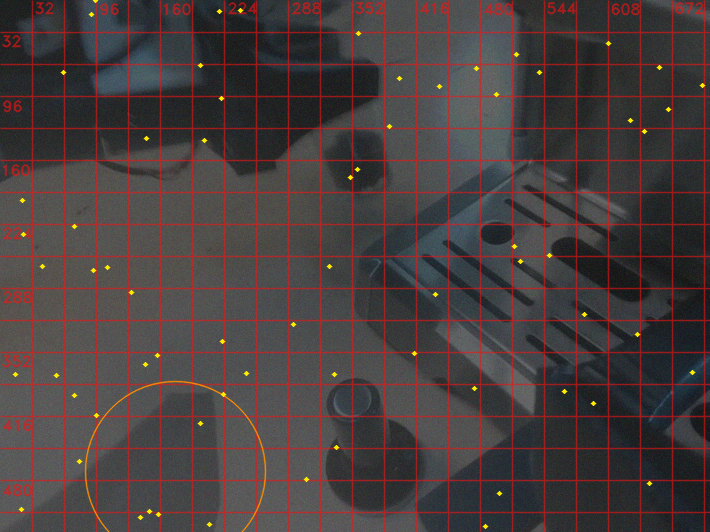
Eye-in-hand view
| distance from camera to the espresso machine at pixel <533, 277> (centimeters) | 35.5 |
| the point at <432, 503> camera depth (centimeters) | 17.7 |
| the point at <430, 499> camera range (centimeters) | 17.8 |
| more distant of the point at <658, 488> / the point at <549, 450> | point at <549, 450> |
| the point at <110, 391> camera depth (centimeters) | 42.2 |
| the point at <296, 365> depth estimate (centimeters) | 41.1 |
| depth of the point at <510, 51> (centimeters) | 60.7 |
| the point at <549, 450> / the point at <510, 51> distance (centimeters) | 55.7 |
